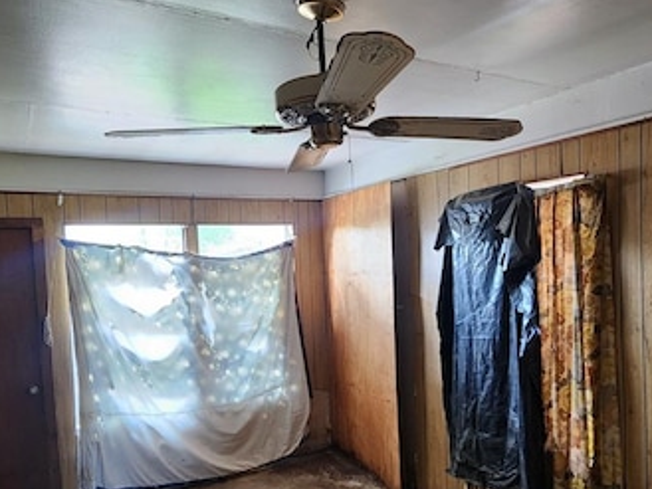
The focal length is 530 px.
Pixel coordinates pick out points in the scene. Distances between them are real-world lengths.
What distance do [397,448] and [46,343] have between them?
2402 mm

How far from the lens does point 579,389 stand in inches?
91.1

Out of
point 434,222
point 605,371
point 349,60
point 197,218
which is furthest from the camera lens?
point 197,218

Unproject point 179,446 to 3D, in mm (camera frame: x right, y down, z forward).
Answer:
(-1058, 1464, 3638)

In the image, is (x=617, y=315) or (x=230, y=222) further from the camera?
(x=230, y=222)

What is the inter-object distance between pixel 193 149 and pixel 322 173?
132cm

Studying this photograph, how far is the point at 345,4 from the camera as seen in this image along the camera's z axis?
1660 mm

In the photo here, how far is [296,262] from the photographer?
439 centimetres

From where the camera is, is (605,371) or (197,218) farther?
(197,218)

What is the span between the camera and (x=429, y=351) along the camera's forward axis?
332 cm

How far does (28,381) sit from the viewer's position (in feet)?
10.7

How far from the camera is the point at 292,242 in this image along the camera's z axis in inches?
167

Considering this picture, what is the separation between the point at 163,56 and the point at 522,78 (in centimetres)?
149

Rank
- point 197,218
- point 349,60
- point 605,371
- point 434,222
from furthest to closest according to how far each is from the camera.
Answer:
point 197,218
point 434,222
point 605,371
point 349,60

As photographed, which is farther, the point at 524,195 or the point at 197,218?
the point at 197,218

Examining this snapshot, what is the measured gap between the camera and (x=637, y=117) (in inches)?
89.9

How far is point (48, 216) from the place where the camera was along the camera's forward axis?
3456 mm

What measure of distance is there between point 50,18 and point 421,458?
10.2ft

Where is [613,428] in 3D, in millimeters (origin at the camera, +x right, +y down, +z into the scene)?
(1258, 820, 2289)

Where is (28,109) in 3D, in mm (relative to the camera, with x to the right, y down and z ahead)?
(-1415, -622, 2558)

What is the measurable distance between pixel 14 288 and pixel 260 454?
6.89 feet

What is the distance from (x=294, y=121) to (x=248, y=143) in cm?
166

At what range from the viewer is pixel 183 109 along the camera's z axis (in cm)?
265
